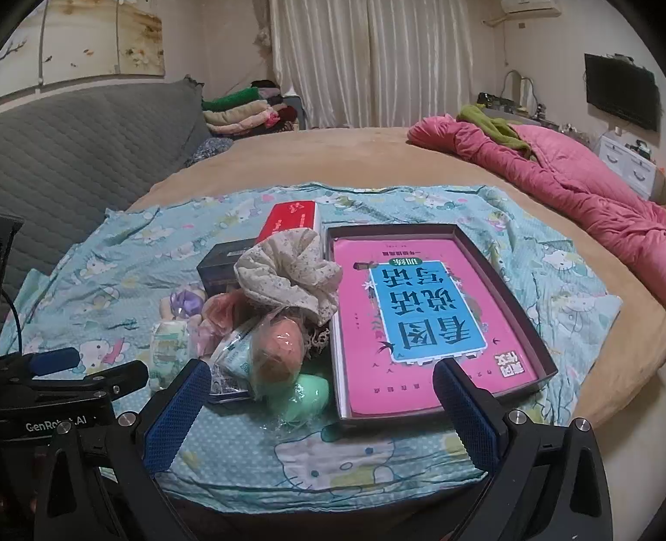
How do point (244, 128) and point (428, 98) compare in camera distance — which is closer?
point (244, 128)

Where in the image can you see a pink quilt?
(589, 182)

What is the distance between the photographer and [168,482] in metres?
0.16

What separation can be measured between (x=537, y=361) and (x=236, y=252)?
38.7 cm

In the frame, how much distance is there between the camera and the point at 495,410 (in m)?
0.07

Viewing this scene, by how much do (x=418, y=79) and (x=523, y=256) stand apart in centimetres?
288.6

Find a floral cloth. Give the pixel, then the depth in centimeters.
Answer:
[292,273], 24.2 centimeters

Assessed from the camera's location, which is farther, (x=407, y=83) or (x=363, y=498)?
(x=407, y=83)

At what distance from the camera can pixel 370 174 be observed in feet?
2.46

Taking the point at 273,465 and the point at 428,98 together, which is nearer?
the point at 273,465

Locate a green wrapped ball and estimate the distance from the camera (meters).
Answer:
(307, 397), 0.194 meters

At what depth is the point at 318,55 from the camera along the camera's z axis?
6.794 feet

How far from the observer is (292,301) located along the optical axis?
222 mm

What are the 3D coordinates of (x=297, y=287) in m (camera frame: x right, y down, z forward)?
(-0.031, 0.015, 0.233)

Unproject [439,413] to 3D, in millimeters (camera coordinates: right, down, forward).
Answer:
(88, 114, 182)

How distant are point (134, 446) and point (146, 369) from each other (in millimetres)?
113

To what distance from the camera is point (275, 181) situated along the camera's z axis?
73.3 cm

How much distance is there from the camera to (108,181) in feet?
2.20

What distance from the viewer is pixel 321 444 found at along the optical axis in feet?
0.61

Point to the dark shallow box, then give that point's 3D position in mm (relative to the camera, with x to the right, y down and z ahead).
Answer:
[515,322], at (220, 59, 264)

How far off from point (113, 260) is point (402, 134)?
1502mm

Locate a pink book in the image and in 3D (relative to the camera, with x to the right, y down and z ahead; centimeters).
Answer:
[420,308], at (10.4, 4.4, 30.6)
